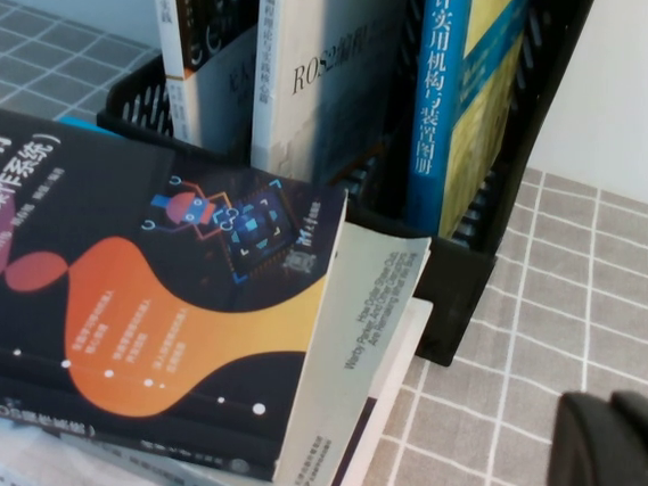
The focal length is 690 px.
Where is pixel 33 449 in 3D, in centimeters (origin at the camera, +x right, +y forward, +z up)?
(-11.6, 27.8, -8.3)

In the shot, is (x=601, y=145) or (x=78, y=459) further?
(x=601, y=145)

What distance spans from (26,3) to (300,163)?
0.402m

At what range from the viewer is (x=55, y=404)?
26.0cm

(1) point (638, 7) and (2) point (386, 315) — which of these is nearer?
(2) point (386, 315)

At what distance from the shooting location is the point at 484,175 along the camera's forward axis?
0.566 m

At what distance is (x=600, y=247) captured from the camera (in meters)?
0.533

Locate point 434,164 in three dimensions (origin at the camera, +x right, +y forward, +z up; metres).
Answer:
(0.067, 0.417, 0.047)

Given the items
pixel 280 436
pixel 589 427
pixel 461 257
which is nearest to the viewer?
pixel 589 427

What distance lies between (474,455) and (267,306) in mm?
152

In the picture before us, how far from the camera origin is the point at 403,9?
548 mm

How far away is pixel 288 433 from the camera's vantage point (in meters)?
0.281

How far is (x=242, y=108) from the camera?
1.648ft

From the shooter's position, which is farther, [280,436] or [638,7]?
[638,7]

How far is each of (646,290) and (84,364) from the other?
15.81 inches

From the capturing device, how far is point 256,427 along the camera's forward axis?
262 mm

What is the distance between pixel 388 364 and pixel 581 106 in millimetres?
317

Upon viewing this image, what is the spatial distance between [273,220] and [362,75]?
0.197 metres

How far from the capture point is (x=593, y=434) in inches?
3.81

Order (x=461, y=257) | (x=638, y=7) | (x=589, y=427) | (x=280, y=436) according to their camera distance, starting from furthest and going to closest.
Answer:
(x=638, y=7) > (x=461, y=257) > (x=280, y=436) > (x=589, y=427)

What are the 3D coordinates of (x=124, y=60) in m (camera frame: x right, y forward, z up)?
(-0.182, 0.642, 0.167)

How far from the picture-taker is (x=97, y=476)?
10.82 inches

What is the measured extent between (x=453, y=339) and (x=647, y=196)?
11.21 inches
